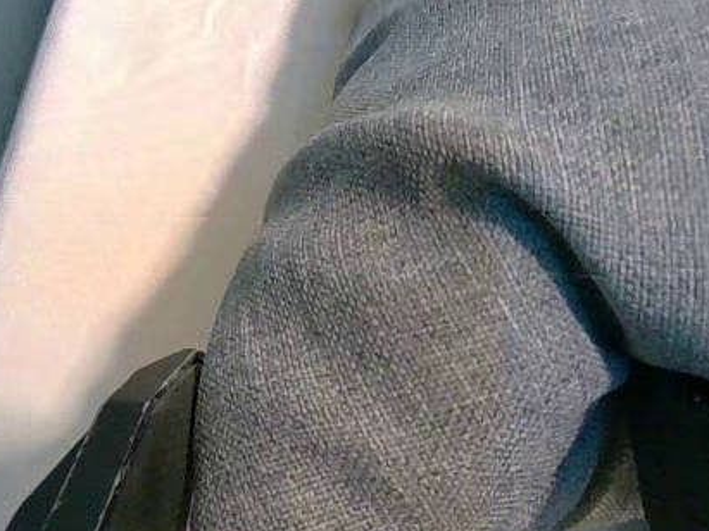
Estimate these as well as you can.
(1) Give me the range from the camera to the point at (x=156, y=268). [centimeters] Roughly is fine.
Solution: About 29 centimeters.
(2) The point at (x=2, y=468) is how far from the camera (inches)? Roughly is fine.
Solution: That's 9 inches.
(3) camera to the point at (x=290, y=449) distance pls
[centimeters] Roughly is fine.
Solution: Estimated at 9 centimeters.
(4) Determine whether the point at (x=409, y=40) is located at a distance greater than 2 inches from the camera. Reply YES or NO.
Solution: YES
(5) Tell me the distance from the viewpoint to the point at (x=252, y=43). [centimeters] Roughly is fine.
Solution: It's about 37 centimeters away.
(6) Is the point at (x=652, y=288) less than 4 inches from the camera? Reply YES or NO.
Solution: YES
